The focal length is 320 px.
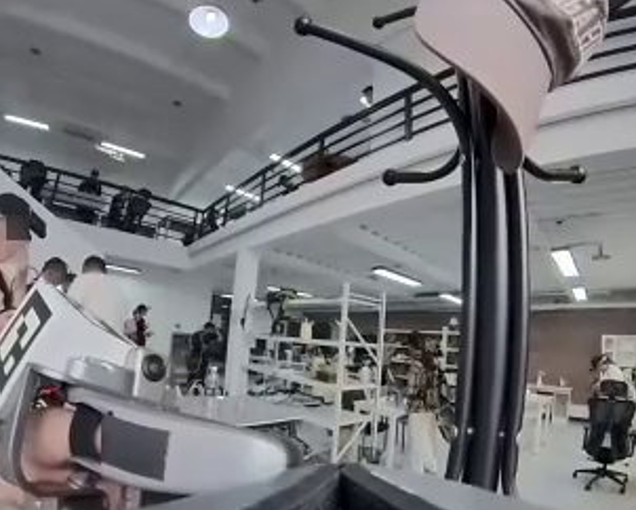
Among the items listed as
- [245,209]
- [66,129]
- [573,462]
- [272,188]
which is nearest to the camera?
[573,462]

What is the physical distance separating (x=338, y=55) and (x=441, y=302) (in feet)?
13.668

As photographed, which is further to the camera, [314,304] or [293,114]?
[293,114]

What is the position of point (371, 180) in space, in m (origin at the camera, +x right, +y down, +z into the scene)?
(0.474, -0.677, 2.837)

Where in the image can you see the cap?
[517, 7]

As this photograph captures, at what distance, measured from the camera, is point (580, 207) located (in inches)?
97.49

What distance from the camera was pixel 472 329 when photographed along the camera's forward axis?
0.234 meters

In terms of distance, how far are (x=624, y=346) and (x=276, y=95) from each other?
24.025ft

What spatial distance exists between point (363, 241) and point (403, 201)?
156.5cm

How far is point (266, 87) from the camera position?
542.9 cm

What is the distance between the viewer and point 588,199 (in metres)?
2.325

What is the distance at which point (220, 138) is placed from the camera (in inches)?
258.65

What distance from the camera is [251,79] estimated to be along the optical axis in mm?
5804

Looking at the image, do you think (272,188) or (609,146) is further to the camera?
(272,188)

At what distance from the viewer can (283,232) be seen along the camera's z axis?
12.399 feet

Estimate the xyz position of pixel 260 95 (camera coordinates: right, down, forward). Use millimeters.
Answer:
(-1047, -2875, 5563)

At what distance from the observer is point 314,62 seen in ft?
14.800

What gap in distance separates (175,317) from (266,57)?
18.474 ft
